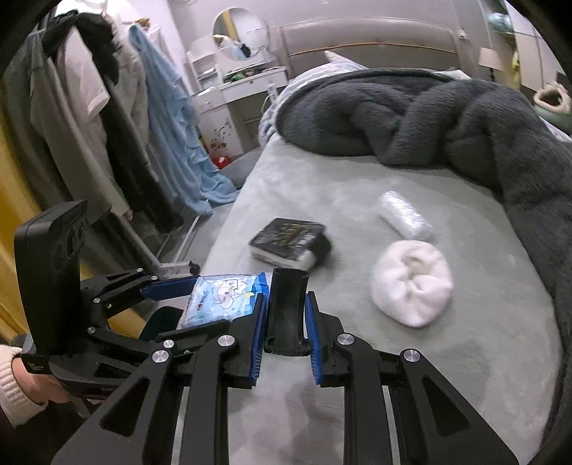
Tell me if the point at [409, 99] is nearer to the camera than 20 cm. (yes/no)
No.
Taking depth into account, what's the distance between the point at [303, 321] and the point at [388, 257], in cm?
8.7 cm.
The point at [378, 133] and the point at [303, 321]: which one is nearer to the camera?
The point at [303, 321].
The point at [303, 184] — depth, in cm?
34.1 cm.
How far is the point at [388, 257] from where the picture was taken, in cm?
15.3 cm.
Estimate how far from the lens the point at [400, 200] is. Report lengths in cm.
21.4 cm.
Estimate the true distance between the point at [400, 200] and the point at [298, 158]. Report lengths in cm.
26.3 cm.
